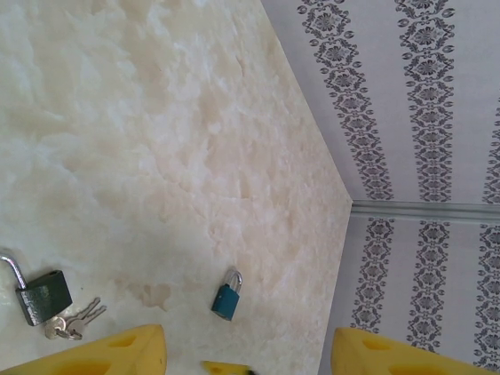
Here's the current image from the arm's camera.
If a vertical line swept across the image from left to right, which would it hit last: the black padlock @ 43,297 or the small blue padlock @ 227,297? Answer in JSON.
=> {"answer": "the small blue padlock"}
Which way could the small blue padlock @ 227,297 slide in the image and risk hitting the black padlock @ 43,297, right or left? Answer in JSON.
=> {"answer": "left"}
